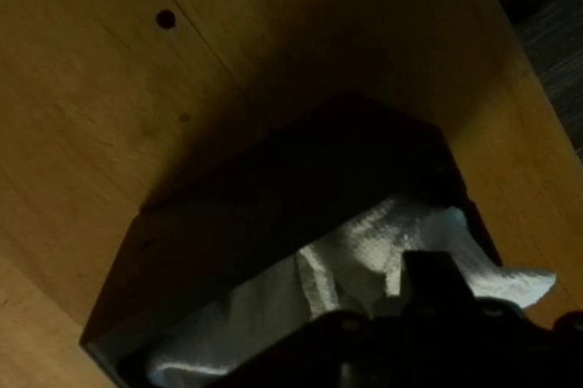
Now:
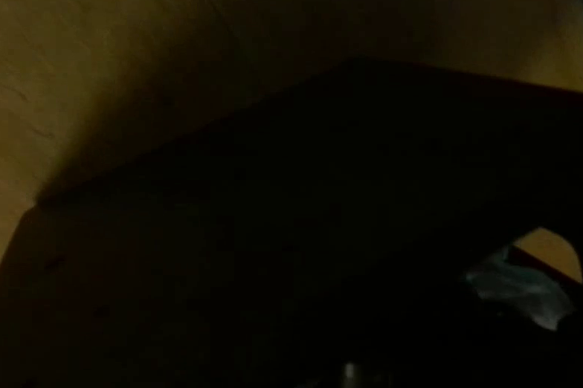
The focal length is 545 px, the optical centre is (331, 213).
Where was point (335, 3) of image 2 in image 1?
[301, 43]
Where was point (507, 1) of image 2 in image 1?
[440, 30]
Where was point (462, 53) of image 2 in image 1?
[407, 71]
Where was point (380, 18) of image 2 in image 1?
[337, 51]
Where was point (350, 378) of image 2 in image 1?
on the gripper
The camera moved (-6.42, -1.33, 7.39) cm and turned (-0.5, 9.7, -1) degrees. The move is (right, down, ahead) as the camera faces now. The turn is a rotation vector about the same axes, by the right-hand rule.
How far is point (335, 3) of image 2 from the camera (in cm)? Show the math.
In image 1: (301, 43)
Lens distortion: small
Corrected for the turn = (301, 43) rotated by (0.5, -9.7, 1) degrees = (210, 32)
Disparity in x = 210 - 335 = -125 px
Pixels from centre = 210 - 331 = -121 px
Depth = (focal length * move right - pixels from centre * move ahead) / disparity = (545 * (-6.42) - (-121) * 7.39) / (-125) = (-3498.9 - (-894.19)) / (-125) = -2604.71 / (-125) = 20.8 cm
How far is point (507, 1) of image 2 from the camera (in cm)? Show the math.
In image 1: (440, 30)
Lens distortion: small
Corrected for the turn = (440, 30) rotated by (0.5, -9.7, 1) degrees = (350, 29)
Disparity in x = 350 - 507 = -157 px
Pixels from centre = 350 - 331 = 19 px
Depth = (focal length * move right - pixels from centre * move ahead) / disparity = (545 * (-6.42) - 19 * 7.39) / (-157) = (-3498.9 - 140.41) / (-157) = -3639.31 / (-157) = 23.2 cm
